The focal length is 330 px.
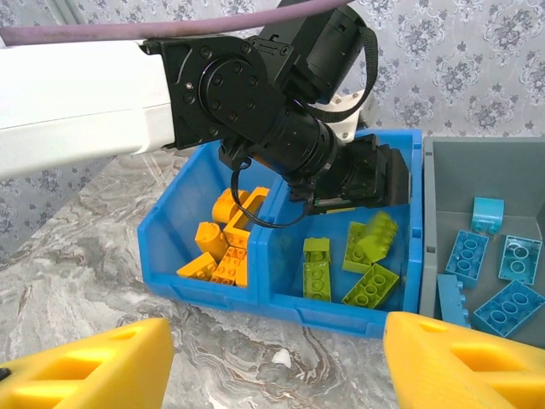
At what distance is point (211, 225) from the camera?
0.459 meters

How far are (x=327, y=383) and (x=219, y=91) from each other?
293 millimetres

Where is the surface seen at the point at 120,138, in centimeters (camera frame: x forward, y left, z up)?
(16.9, 7.8, 3.4)

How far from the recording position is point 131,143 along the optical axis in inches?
6.80

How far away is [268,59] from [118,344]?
0.206 m

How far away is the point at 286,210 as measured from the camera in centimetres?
37.8

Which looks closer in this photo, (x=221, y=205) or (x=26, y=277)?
(x=221, y=205)

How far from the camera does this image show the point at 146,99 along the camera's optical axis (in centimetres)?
16.6

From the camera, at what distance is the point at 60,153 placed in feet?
0.519

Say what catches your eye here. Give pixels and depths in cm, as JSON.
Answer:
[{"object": "grey bin", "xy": [429, 213], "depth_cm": 30.8}]

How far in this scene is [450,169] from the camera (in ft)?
1.313

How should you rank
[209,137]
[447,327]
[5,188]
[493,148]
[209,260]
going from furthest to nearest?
[5,188] > [209,260] > [493,148] > [209,137] > [447,327]

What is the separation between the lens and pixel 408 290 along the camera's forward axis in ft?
0.937

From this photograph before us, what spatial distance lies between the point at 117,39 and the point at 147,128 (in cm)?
4.6

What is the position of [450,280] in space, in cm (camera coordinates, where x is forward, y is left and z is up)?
(34.3, -18.3, -7.9)

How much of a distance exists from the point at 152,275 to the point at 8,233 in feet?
1.361

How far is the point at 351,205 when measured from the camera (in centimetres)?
30.9

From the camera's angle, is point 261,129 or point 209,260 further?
point 209,260
